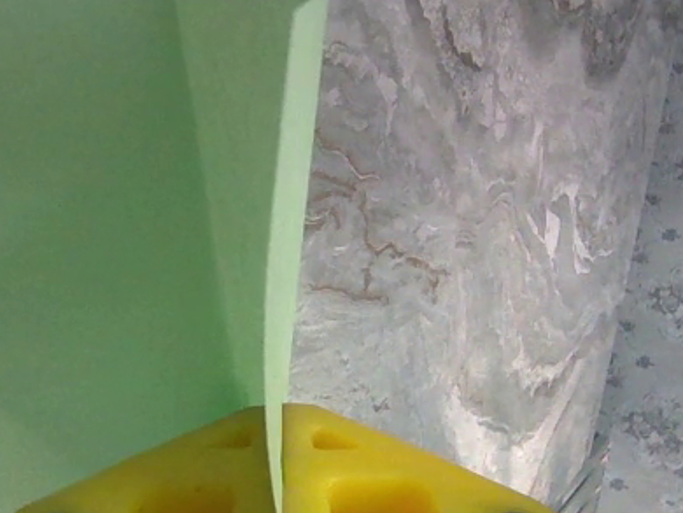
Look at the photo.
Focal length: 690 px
fingertips to the slim pale green paper plane at <0, 219>: 2.2 in
